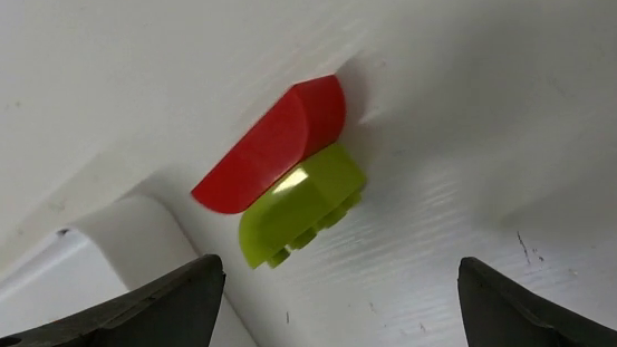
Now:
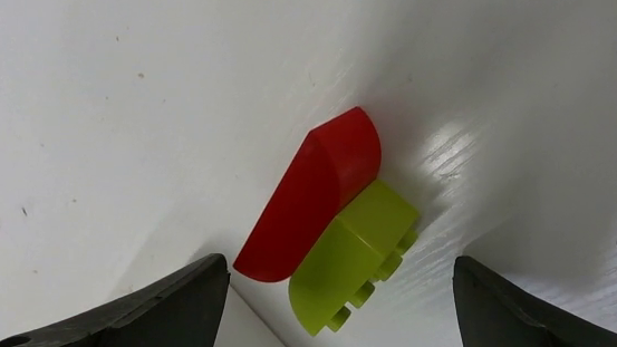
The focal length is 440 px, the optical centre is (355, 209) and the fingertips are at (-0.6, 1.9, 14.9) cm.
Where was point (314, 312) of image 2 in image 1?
[257, 248]
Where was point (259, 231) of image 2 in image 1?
[222, 167]
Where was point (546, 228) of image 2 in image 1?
[465, 210]
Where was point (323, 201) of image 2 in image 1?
[288, 151]
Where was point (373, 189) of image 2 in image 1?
[332, 149]
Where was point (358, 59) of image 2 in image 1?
[343, 34]
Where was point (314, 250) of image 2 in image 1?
[271, 191]
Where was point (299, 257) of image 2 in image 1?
[255, 196]
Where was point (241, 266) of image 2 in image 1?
[198, 194]
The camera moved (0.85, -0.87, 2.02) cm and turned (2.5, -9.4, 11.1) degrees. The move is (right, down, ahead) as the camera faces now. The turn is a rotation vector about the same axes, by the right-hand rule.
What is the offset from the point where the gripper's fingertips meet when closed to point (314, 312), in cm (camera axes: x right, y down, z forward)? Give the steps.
In image 1: (257, 248)
Lens distortion: small
Without the rotation = (257, 248) rotated by (-2.5, 9.4, -11.1) degrees = (341, 277)
Parallax in y = 277 − 312 = -35 px
Pixels from centre = 277 − 209 = 68 px
Depth = (focal length × move down − pixels from centre × move ahead) ÷ parallax = (440 × (-0.87) − 68 × 2.02) ÷ (-35) = (-382.8 − 137.36) ÷ (-35) = -520.16 ÷ (-35) = 14.9 cm
Right of the camera = (x − centre x) × depth ÷ focal length = (314 − 355) × 14.9 ÷ 440 = -1.4 cm
Down from the camera = (y − centre y) × depth ÷ focal length = (312 − 209) × 14.9 ÷ 440 = 3.5 cm
From the fingertips = (right, down, depth) − fingertips = (-1.4, 3.5, 14.9) − (-0.6, 1.9, 14.9) = (-0.8, 1.6, 0.0) cm
If I closed now, would that point be between the fingertips? maybe
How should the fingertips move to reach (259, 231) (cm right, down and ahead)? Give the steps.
In image 1: (222, 167)
Lens distortion: small
Without the rotation = (222, 167) rotated by (-2.5, 9.4, -11.1) degrees = (294, 206)
Parallax in x = 294 − 259 = 35 px
Pixels from centre = 294 − 355 = -61 px
Depth = (focal length × move right − pixels from centre × move ahead) ÷ parallax = (440 × 0.85 − (-61) × 2.02) ÷ 35 = (374 − (-123.22)) ÷ 35 = 497.22 ÷ 35 = 14.2 cm
Right of the camera = (x − centre x) × depth ÷ focal length = (259 − 355) × 14.2 ÷ 440 = -3.1 cm
Down from the camera = (y − centre y) × depth ÷ focal length = (231 − 209) × 14.2 ÷ 440 = 0.7 cm
From the fingertips = (right, down, depth) − fingertips = (-3.1, 0.7, 14.2) − (-0.6, 1.9, 14.9) = (-2.5, -1.2, -0.7) cm
If I closed now, would that point be between the fingertips? maybe
